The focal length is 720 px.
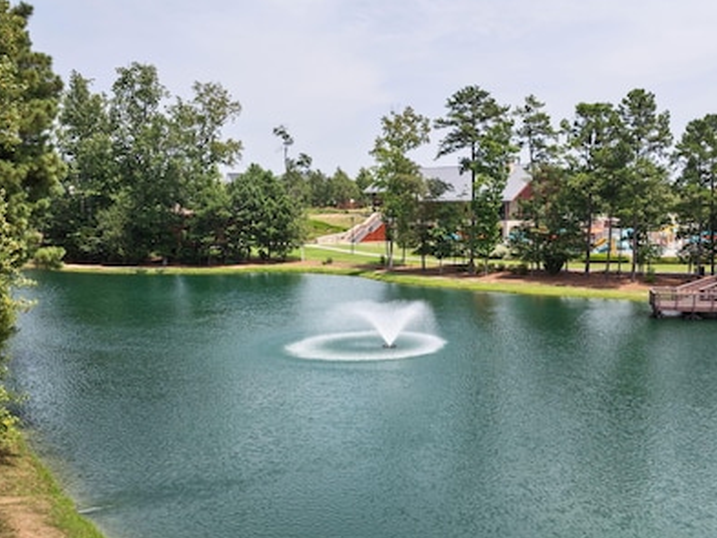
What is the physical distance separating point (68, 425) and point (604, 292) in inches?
1904

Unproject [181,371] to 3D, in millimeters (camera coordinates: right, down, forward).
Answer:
(-8460, 4921, 35310)

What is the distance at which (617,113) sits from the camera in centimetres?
6550

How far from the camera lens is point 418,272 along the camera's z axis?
79465 mm

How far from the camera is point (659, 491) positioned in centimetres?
2021

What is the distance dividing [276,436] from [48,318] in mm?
31864

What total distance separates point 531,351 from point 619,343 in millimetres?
6119

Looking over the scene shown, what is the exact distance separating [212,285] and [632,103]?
44.3 m

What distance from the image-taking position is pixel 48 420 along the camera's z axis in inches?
1087

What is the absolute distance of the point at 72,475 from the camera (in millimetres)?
22009

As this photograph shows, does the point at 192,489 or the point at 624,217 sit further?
the point at 624,217

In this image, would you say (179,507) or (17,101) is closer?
(179,507)

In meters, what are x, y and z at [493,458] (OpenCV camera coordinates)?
(4.41, 6.17, 23.05)

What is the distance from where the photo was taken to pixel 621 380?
1286 inches

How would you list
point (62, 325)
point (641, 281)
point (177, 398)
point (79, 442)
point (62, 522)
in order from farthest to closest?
point (641, 281)
point (62, 325)
point (177, 398)
point (79, 442)
point (62, 522)

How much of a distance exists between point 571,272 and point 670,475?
2144 inches

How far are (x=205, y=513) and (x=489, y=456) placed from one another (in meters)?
9.21

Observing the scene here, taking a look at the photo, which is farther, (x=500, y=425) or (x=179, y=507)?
(x=500, y=425)

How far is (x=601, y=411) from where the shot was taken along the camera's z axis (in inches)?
1099

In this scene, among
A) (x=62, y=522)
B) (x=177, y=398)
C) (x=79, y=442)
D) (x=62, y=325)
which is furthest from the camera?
(x=62, y=325)

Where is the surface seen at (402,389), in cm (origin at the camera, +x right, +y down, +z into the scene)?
(196, 528, 3138)

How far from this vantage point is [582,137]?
67.2m

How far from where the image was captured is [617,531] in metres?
17.8
